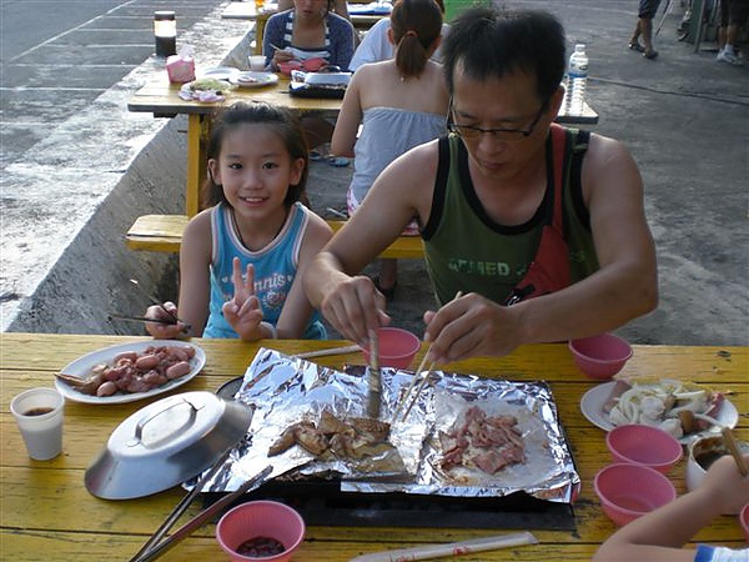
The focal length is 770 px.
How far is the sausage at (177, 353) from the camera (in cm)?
188.9
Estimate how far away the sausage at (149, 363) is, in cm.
182.9
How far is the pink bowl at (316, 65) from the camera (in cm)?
535.9
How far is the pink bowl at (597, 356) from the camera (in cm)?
188.9
